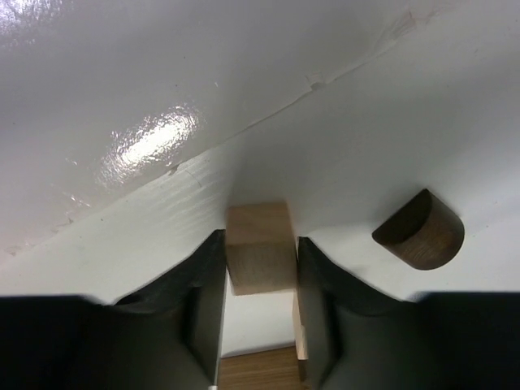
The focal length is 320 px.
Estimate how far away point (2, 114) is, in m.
0.116
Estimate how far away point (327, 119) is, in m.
0.130
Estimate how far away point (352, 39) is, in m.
0.110
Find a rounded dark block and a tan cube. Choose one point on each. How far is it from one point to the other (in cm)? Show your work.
Rounded dark block: at (423, 233), depth ≈ 14.3 cm
Tan cube: at (261, 247), depth ≈ 12.8 cm
Offset across the image ≈ 7.3 cm
Depth offset = 14.3 - 12.8 = 1.5 cm
Total distance = √(offset across the image² + depth offset²) = √(7.3² + 1.5²) = 7.5 cm
